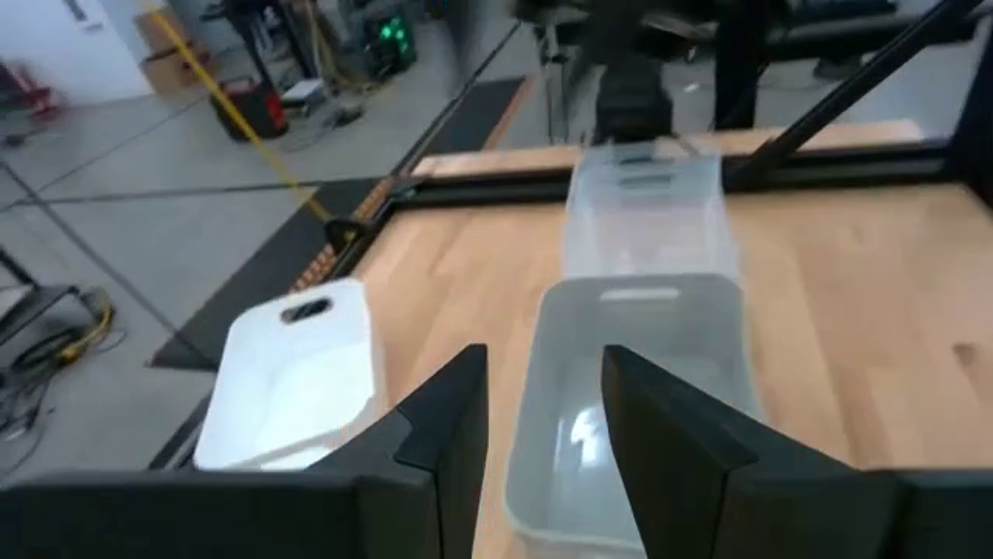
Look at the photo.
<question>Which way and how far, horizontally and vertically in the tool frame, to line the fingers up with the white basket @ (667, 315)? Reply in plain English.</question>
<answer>The in-plane displacement from the gripper axis to the white basket @ (667, 315) amounts to 4.6 inches right and 3.8 inches down.</answer>
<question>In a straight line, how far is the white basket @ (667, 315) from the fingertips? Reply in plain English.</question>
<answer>The gap from the gripper tips to the white basket @ (667, 315) is around 11.7 inches.</answer>
